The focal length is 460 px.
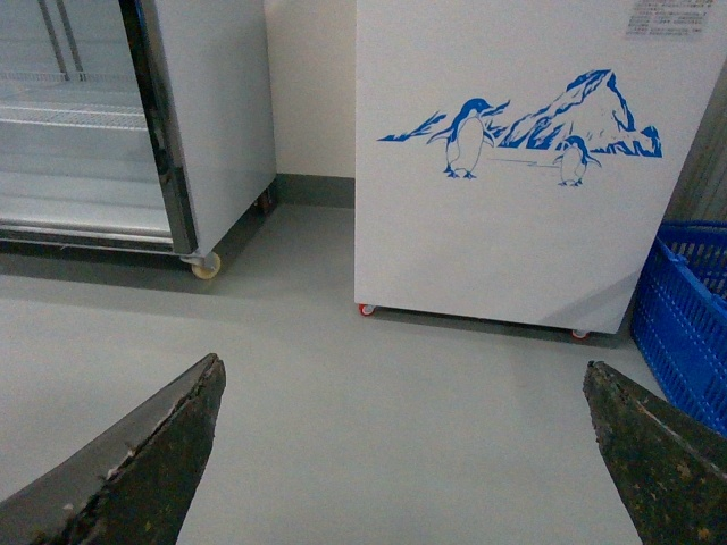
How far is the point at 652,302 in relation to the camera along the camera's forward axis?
0.80m

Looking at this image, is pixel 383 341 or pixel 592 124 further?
pixel 383 341

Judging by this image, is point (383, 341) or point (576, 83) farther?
point (383, 341)

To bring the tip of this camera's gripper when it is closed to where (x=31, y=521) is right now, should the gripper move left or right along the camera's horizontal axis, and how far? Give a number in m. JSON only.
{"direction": "left", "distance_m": 0.051}

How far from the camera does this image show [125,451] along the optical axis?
69 mm

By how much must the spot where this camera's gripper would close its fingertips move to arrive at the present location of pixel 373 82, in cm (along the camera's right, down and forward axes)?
(0.6, -31.5, 57.2)

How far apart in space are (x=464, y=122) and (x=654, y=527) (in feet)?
2.22

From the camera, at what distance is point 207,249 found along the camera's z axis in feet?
3.11

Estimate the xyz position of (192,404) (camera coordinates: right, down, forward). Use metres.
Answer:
(-0.032, 0.023, 0.083)

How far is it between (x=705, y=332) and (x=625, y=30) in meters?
0.45

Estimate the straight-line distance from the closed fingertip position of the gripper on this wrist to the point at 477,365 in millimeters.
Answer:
787

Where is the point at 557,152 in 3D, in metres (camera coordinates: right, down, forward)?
(0.295, -0.192, 0.687)

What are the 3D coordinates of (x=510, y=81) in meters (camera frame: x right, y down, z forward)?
(0.208, -0.279, 0.636)

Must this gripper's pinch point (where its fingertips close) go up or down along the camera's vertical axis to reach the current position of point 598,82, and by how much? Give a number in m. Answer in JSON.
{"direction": "up", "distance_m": 0.297}

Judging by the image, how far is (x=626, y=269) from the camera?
2.504 feet

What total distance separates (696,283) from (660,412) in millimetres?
768

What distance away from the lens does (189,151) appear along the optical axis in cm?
84.5

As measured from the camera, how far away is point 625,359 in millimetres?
874

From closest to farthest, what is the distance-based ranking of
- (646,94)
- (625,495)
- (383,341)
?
(625,495) < (646,94) < (383,341)

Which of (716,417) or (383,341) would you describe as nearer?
(716,417)

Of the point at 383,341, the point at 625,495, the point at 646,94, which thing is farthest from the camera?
the point at 383,341

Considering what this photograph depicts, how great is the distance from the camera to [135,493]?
68 mm

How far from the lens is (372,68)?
664 millimetres

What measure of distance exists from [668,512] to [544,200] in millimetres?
714

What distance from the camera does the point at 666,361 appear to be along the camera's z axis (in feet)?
2.47

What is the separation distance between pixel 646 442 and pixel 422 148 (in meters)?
0.68

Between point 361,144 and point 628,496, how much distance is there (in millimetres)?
696
